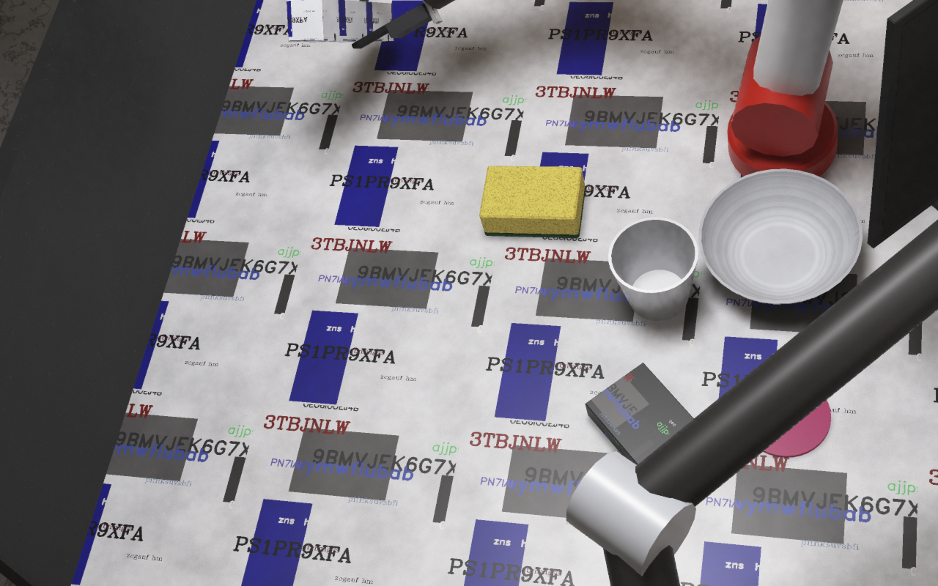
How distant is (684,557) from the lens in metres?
1.384

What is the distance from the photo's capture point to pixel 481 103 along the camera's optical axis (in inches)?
67.24

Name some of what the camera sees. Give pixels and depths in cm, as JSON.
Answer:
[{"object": "sponge", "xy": [533, 201], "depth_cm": 157.5}, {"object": "cup", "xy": [654, 266], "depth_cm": 154.2}]

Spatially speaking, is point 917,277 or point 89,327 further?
point 89,327

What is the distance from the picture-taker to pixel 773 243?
1.537 meters

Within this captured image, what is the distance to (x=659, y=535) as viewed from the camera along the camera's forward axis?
1109 mm

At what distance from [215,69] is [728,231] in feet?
2.093

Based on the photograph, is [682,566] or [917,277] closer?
[917,277]

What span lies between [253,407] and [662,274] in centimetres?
44.9

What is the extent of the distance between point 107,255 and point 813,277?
72.1 centimetres

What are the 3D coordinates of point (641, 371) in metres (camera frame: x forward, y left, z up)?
(1.462, -0.170, -0.077)

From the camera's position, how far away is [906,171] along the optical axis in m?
1.291

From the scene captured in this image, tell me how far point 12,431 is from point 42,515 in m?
0.106

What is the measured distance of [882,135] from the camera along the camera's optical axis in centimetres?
122.1

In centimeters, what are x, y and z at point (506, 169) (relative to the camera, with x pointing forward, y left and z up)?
(160.3, -4.1, 13.4)

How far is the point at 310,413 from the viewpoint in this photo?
1.536 meters

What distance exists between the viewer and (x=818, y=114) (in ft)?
4.889

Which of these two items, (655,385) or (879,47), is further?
(879,47)
